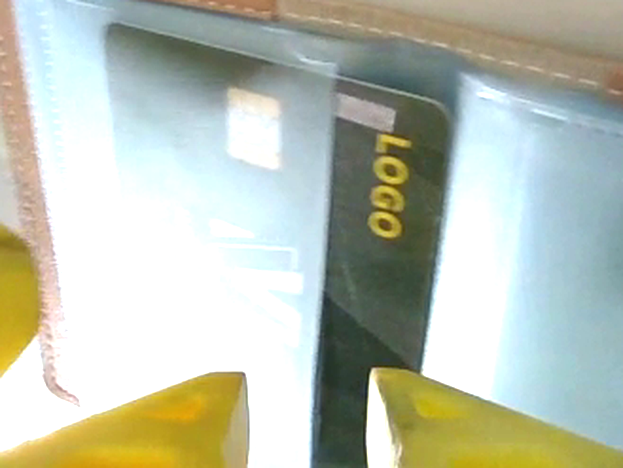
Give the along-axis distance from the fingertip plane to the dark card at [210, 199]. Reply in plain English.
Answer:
About 3.2cm, forward only.
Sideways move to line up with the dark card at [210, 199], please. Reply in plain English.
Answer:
Approximately 1.6cm to the left.
